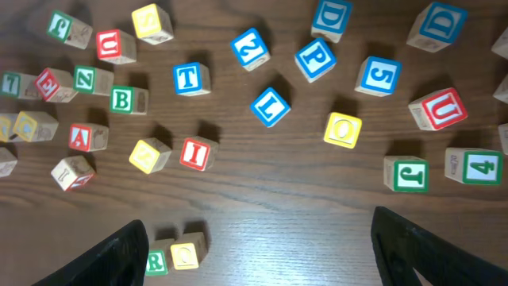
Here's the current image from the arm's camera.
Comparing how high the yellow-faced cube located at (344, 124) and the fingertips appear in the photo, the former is higher.
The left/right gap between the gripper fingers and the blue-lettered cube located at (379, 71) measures 119 mm to the right.
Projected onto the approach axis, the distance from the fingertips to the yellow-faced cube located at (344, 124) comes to 162 mm.
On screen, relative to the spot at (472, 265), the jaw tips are higher.
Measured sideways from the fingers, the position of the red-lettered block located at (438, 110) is 169 mm to the right.
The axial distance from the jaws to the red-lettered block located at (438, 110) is 152 mm.
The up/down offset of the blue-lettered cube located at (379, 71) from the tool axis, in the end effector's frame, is 32 mm up.
